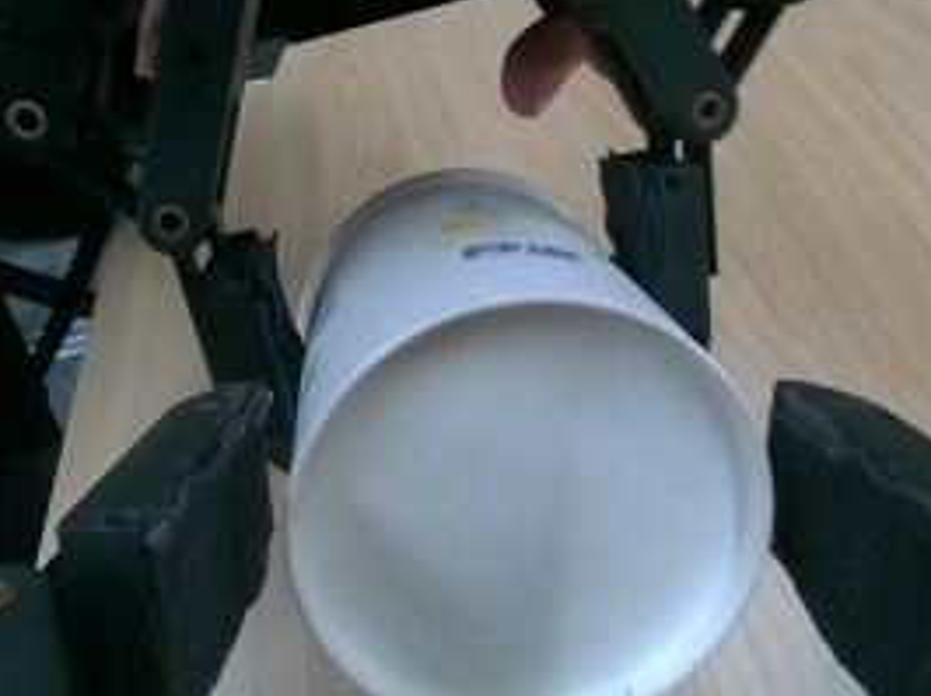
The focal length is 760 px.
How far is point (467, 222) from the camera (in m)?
0.112
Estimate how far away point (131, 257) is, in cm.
34.1
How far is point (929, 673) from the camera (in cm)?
6.9
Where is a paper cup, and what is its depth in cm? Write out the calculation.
Position in the image: (530, 505)
Opposite edges: (322, 642), (656, 308)
Size in the image = sqrt((656 - 322)**2 + (642 - 308)**2) = 472 px
Actual size ~ 5.5 cm
Distance from the camera = focal length * actual size / size in the image = 760 * 5.5 / 472 = 8.9 cm
